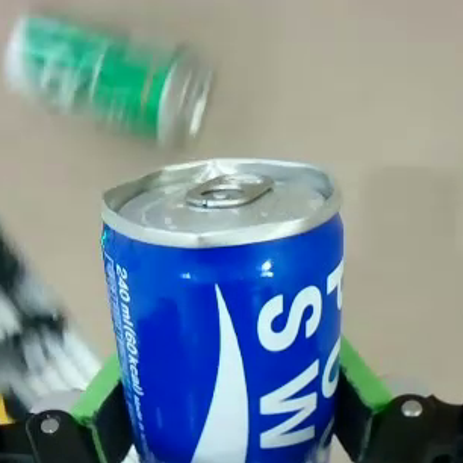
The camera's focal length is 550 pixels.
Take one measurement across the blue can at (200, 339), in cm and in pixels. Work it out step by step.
Physical size ≈ 4.4 cm
Opposite edges: (117, 339), (339, 339)
Size in the image = 339 - 117 = 222 px
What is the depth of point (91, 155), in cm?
37.2
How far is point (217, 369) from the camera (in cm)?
9.6
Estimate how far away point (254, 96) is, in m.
0.322
